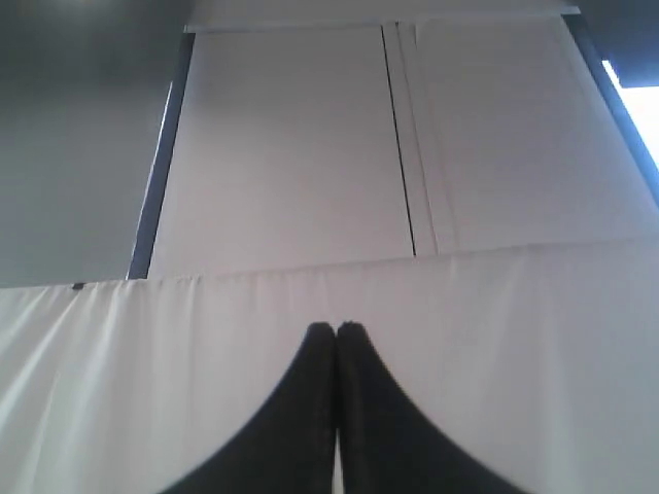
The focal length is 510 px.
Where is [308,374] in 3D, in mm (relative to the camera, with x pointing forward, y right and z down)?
(90, -3, 27)

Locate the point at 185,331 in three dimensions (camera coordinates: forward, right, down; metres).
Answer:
(0.421, -0.118, 0.089)

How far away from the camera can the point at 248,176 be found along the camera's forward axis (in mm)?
525

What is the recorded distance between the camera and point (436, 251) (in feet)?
1.519

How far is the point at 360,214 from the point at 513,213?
146mm

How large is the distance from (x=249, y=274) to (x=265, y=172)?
0.126 m

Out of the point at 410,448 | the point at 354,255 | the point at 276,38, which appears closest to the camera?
the point at 410,448

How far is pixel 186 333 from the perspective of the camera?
0.419m

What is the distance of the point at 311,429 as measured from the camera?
0.242ft

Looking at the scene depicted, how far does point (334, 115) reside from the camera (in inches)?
22.35

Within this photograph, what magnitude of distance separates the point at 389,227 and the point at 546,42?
34.1 centimetres

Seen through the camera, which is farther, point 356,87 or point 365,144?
point 356,87

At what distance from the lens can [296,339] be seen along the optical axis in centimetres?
39.9

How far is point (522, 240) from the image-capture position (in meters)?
0.469

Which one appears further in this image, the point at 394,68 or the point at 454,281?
the point at 394,68

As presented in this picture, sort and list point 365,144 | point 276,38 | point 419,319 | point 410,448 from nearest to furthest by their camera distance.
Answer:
point 410,448, point 419,319, point 365,144, point 276,38

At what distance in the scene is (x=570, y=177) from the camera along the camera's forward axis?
50.9 cm

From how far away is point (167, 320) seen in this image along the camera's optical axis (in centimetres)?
42.9

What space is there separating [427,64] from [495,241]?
25.6 centimetres

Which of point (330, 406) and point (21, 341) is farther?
point (21, 341)

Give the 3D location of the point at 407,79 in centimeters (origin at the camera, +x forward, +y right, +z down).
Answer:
(60.1, 9.4, -17.1)

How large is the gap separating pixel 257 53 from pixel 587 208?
41.5 centimetres

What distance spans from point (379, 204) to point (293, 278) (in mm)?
119
